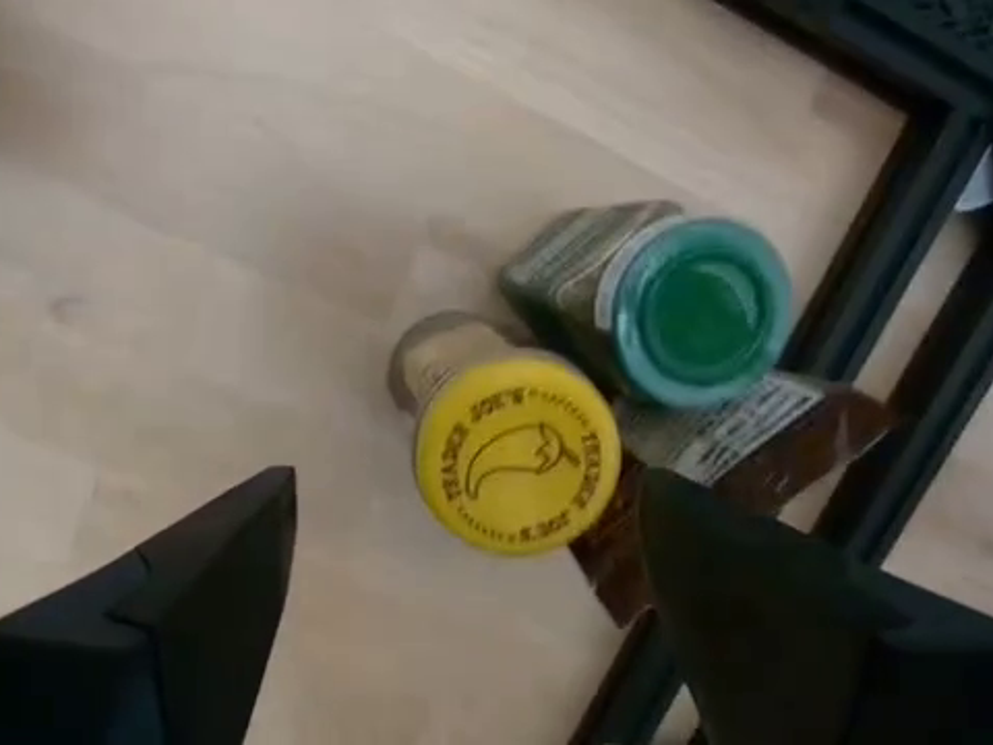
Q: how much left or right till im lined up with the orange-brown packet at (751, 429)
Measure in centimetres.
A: right by 7.7
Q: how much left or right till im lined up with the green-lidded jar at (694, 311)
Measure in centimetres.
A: right by 5.7
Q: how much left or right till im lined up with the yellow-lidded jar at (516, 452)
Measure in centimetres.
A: right by 1.5
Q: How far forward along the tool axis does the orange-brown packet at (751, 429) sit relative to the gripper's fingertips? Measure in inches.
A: 2.2
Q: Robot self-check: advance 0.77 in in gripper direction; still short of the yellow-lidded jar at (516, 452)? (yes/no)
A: yes
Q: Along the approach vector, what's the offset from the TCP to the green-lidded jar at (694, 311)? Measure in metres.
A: 0.056
